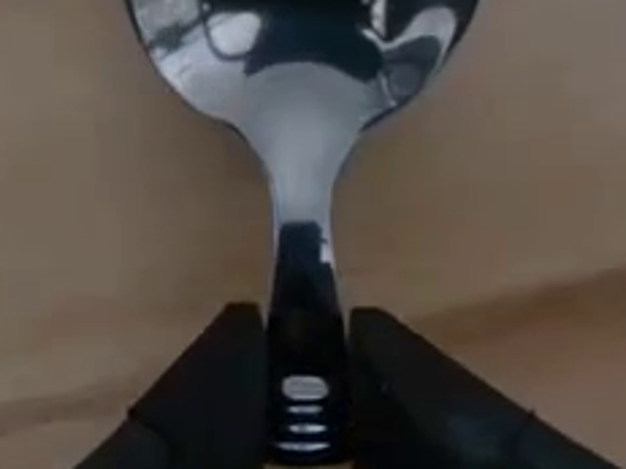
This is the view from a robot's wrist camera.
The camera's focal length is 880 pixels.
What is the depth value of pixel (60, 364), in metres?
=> 0.119 m.
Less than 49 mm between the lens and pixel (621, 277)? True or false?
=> False.
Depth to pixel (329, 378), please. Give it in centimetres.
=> 9.7 cm.
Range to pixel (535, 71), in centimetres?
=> 11.3 cm.
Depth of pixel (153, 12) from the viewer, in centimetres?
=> 9.4 cm.
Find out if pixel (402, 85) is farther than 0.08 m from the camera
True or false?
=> True.
